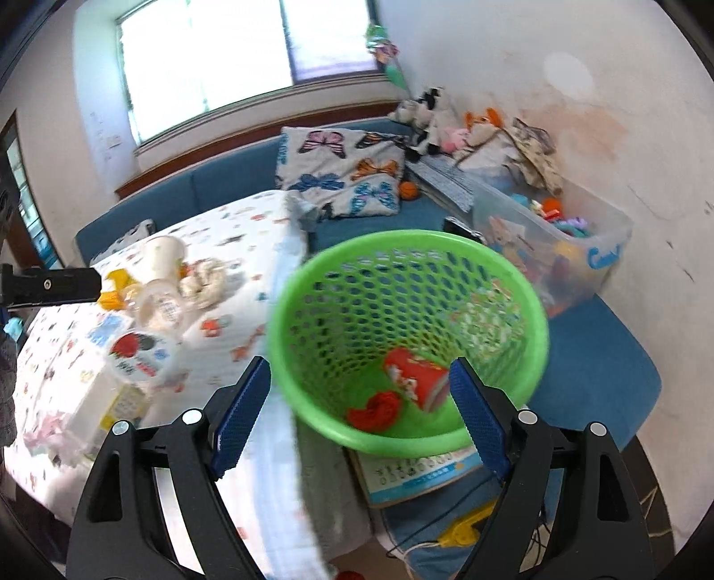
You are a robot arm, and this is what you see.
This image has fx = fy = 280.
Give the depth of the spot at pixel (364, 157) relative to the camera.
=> 44.6 inches
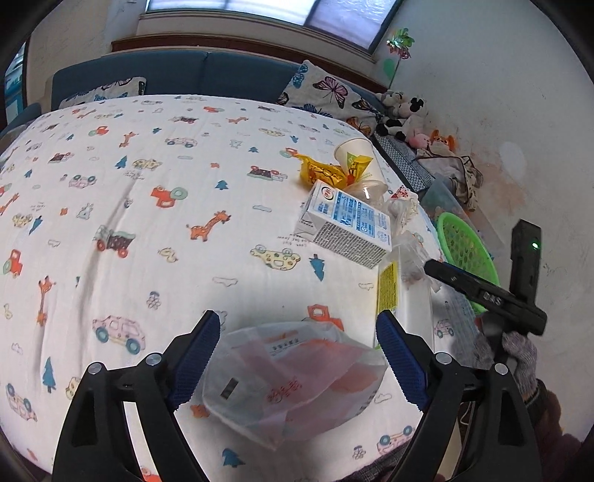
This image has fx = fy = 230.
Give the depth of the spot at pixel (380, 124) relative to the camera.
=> 47.1 inches
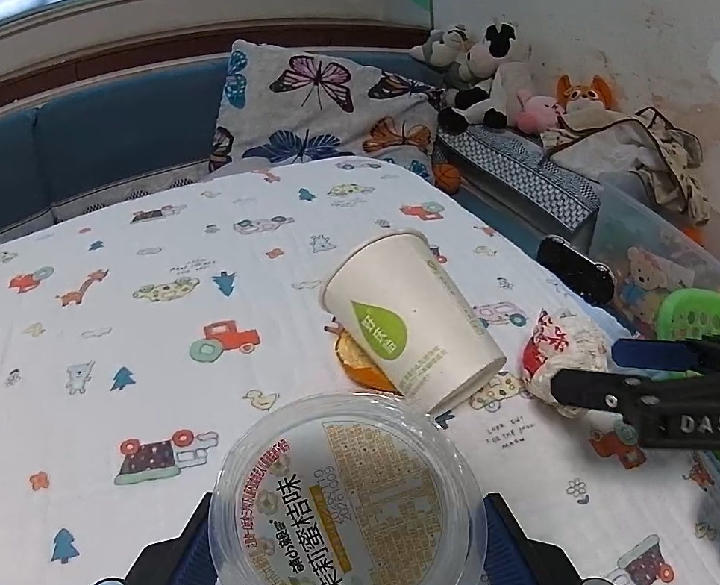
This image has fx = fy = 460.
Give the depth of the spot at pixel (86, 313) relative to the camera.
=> 11.7 inches
